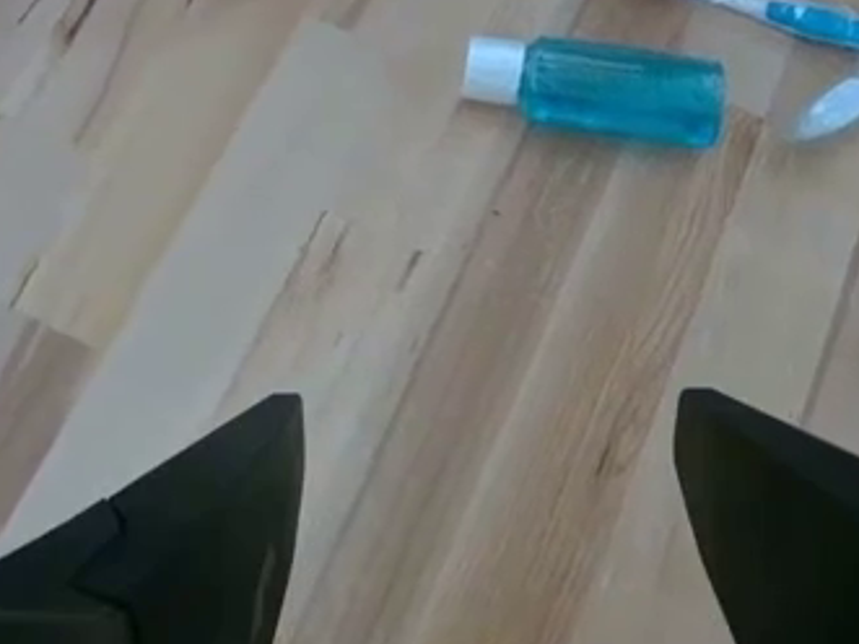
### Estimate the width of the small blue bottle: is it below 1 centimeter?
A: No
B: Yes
A: No

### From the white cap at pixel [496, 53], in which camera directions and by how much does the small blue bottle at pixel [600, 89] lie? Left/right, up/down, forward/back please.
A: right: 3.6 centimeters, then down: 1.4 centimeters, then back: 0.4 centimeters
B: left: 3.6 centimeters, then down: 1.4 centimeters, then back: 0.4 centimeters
A: right: 3.6 centimeters, then down: 1.4 centimeters, then back: 0.4 centimeters

